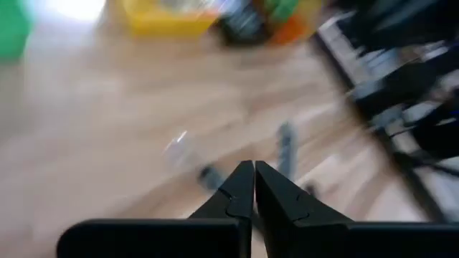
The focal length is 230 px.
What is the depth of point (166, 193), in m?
0.27
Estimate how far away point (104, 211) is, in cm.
22.9
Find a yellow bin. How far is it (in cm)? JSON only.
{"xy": [153, 21], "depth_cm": 31.9}
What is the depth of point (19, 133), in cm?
22.0
